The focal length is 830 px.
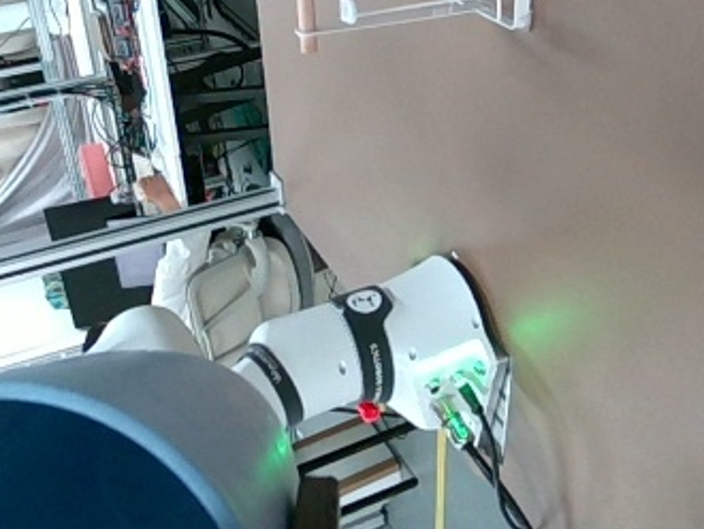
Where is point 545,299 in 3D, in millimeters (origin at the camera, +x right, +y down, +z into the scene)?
(187, 33, 805)

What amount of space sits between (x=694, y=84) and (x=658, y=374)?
24.4 cm

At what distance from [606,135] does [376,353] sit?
1.269ft

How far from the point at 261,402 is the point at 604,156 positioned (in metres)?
0.54

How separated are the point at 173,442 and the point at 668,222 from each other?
1.829ft

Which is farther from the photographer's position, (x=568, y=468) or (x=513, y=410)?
(x=513, y=410)

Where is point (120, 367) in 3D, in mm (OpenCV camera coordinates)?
(-42, 19, 150)

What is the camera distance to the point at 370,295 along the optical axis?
978 mm

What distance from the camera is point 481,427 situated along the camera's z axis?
0.98 metres

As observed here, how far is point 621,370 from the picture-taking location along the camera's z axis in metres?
0.72

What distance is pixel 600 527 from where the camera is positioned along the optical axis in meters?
0.82

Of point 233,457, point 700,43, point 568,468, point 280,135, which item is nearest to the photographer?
point 233,457

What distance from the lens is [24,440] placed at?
17.8cm

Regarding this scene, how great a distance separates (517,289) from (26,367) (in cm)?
74.3

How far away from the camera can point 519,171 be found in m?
0.78

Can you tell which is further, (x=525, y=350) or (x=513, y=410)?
(x=513, y=410)

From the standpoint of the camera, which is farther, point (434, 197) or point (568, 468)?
point (434, 197)

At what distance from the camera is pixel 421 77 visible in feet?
3.03

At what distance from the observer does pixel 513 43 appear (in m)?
0.74

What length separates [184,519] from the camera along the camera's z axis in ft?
0.68

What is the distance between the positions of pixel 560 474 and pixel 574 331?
7.36 inches

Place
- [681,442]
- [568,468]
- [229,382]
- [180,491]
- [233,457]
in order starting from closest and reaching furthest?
[233,457], [229,382], [180,491], [681,442], [568,468]

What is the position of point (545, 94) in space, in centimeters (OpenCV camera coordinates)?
(16.7, -14.8, 71.1)
